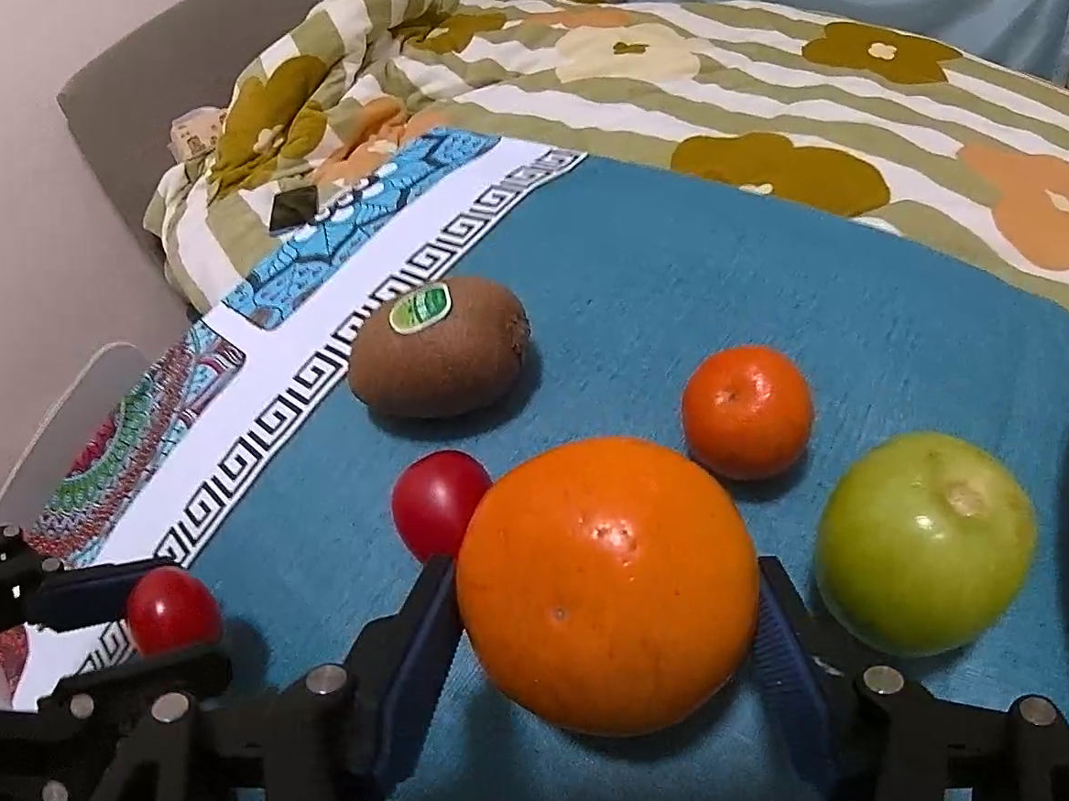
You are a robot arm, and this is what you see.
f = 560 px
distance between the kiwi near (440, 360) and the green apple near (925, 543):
0.137 m
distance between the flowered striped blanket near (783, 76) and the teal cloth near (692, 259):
0.732 m
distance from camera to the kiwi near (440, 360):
0.162 m
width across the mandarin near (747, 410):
0.036 m
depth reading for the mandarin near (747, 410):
0.139 m
